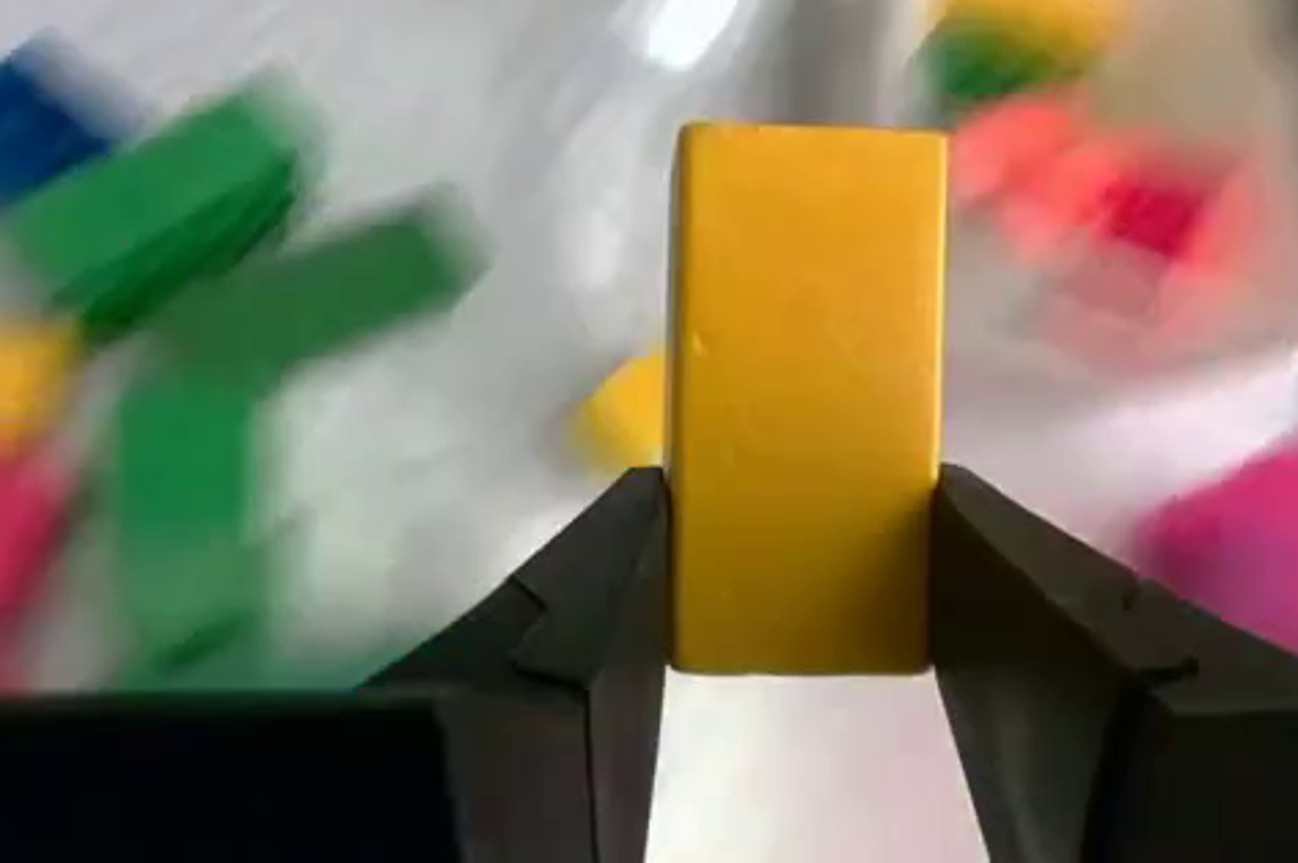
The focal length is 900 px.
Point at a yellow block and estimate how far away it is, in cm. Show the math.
Location: (809, 397)
Endpoints: (795, 674), (812, 125)
Size in pixels = √((812 - 795)² + (674 - 125)²) = 549 px
True size ≈ 6.1 cm
Distance from the camera = focal length · true size / size in pixels = 900 · 6.1 / 549 = 10.0 cm
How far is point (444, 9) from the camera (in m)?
0.267
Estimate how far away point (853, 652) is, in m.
0.099
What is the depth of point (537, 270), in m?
0.250
